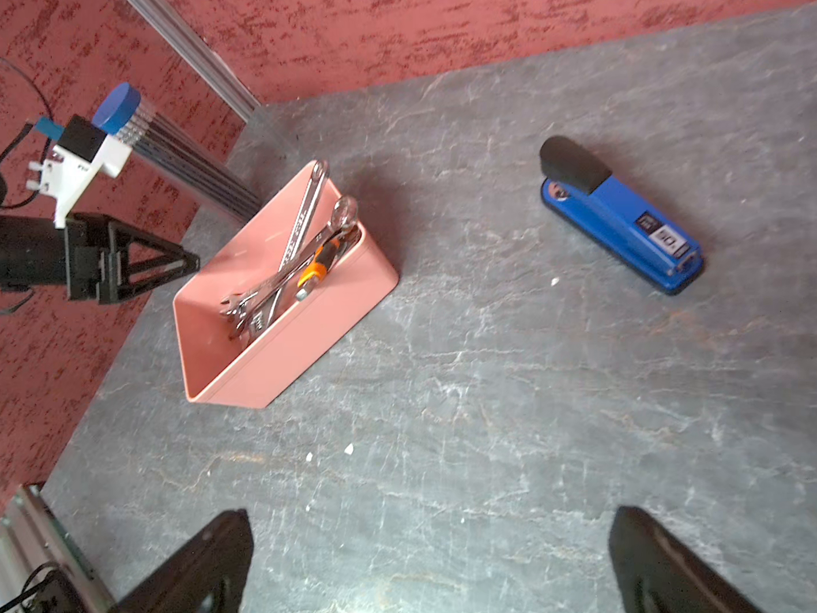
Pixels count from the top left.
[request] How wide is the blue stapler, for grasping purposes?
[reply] about 0.048 m
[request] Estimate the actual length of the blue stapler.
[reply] about 0.151 m
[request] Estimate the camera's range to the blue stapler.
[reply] about 0.311 m
